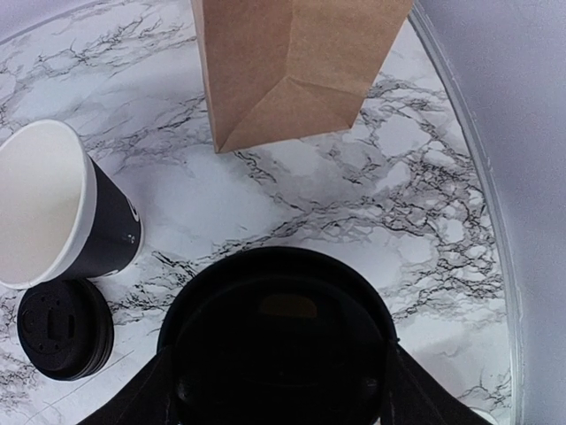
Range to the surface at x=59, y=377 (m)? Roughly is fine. 0.17 metres
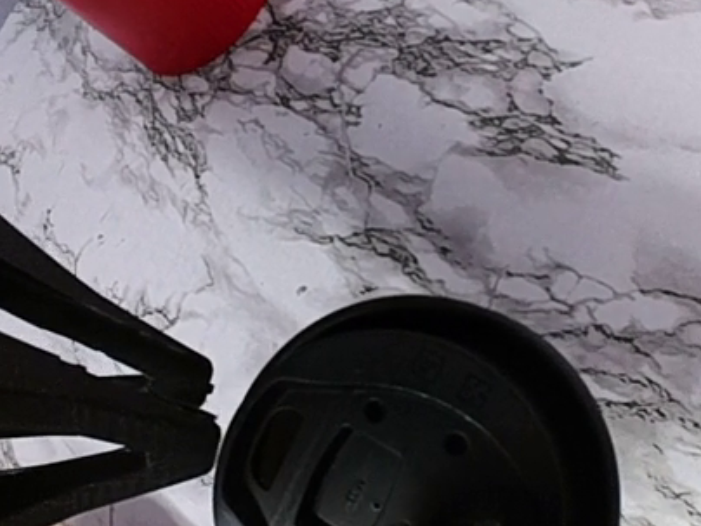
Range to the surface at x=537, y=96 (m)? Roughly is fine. 0.24 metres
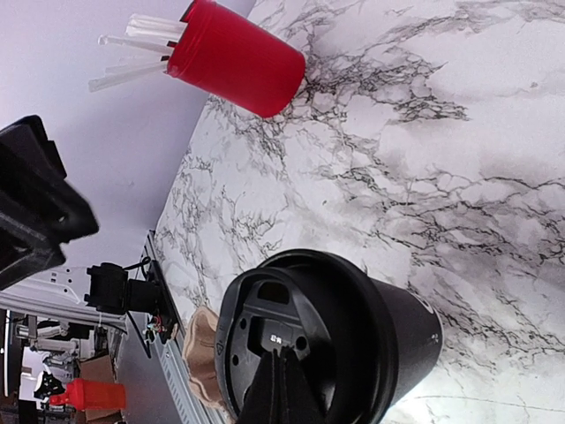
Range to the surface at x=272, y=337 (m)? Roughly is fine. 0.11 metres
